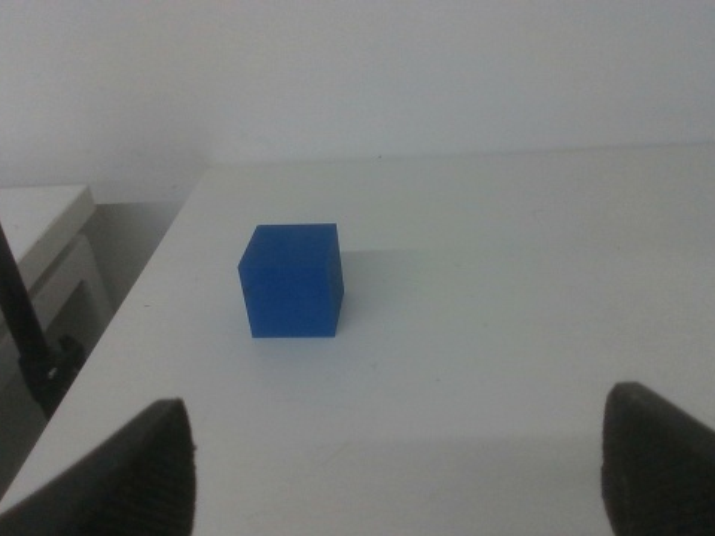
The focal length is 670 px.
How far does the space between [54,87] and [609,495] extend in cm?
62.9

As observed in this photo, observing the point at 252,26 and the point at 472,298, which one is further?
the point at 252,26

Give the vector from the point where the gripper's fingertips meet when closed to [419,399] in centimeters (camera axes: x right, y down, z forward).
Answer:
(2.3, 3.6, 22.5)

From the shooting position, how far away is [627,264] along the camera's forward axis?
0.44 m

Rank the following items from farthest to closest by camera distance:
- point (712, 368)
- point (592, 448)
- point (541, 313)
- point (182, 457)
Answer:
point (541, 313) > point (712, 368) > point (592, 448) > point (182, 457)

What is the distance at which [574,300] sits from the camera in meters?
0.41

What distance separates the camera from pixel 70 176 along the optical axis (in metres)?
0.67

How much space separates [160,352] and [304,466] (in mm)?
132

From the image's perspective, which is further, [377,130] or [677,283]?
[377,130]

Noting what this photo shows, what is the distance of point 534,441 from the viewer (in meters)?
0.31

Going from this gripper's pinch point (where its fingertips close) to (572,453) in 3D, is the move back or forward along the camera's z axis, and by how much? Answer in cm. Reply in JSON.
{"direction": "forward", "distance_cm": 18.5}

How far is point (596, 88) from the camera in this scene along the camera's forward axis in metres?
0.59

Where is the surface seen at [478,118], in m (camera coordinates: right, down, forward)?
(0.110, -0.136, 0.608)

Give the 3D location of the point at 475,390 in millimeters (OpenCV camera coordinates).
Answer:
(61, 63, 346)

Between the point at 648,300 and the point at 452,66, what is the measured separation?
0.28 meters

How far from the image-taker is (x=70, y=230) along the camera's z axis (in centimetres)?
61.0

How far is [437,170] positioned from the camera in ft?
1.98

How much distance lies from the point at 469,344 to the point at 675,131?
14.20 inches

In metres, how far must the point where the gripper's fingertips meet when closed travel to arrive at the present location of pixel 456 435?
0.21

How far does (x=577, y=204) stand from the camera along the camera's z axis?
1.714ft

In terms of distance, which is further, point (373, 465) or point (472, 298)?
point (472, 298)

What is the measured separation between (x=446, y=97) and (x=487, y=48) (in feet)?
0.18

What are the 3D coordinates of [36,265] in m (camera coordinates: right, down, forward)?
(-0.254, -0.002, 0.546)

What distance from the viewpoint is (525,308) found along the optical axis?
0.41m

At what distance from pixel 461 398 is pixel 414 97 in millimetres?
340

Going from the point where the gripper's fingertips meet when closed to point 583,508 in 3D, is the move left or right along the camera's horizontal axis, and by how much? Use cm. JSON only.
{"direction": "right", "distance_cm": 8.5}

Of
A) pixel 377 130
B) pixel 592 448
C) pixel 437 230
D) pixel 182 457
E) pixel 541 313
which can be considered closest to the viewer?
pixel 182 457
